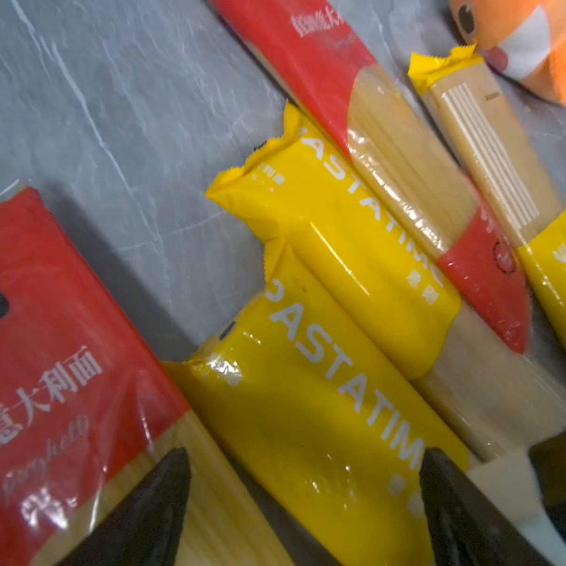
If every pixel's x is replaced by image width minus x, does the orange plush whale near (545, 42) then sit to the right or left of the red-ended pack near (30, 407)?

left

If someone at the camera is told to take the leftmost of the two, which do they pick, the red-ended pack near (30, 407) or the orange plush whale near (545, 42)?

the red-ended pack

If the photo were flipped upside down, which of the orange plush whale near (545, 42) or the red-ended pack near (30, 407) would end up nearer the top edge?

the red-ended pack

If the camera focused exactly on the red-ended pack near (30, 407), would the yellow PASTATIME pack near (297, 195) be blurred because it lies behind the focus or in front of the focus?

behind the focus

